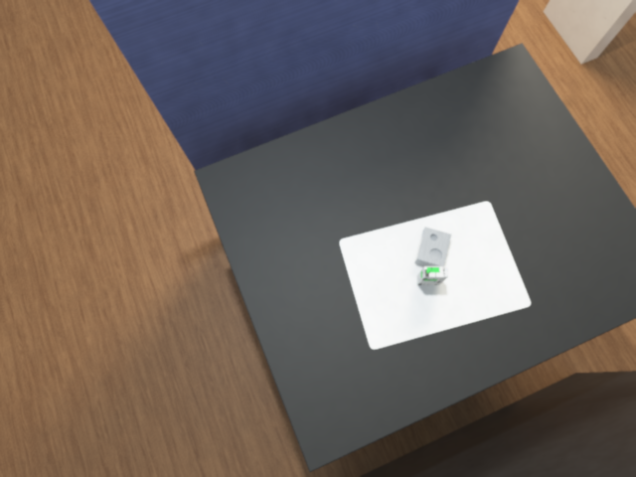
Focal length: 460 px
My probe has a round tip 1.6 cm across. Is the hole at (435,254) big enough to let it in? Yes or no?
yes

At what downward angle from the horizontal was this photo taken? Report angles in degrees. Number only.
73

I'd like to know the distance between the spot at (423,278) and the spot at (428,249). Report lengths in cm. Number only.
8.6

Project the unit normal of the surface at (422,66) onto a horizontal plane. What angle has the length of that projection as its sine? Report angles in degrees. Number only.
90

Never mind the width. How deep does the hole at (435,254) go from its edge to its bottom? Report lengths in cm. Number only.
0.7

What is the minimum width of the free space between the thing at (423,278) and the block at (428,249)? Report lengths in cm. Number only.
1.4

